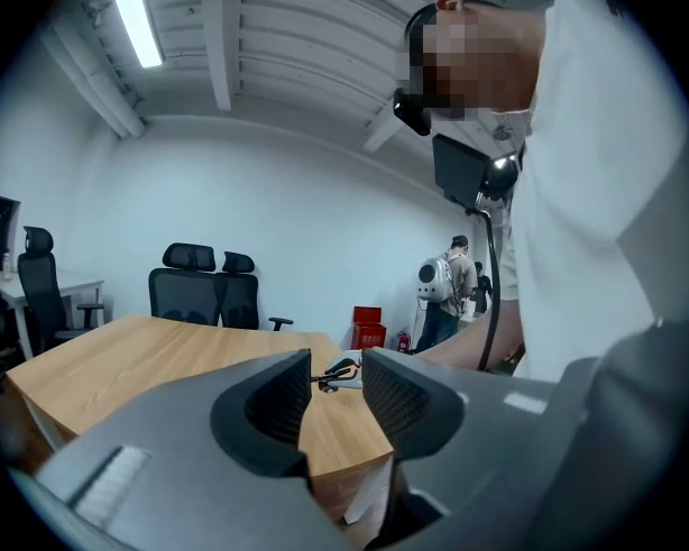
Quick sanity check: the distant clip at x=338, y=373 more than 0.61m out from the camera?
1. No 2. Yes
1
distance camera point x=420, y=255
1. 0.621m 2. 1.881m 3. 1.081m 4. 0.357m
2
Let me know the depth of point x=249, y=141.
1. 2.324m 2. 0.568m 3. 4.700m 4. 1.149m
4
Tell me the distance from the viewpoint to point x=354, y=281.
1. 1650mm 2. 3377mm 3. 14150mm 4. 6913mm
1
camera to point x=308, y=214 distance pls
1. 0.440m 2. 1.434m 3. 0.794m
2
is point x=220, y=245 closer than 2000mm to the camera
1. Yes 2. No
1
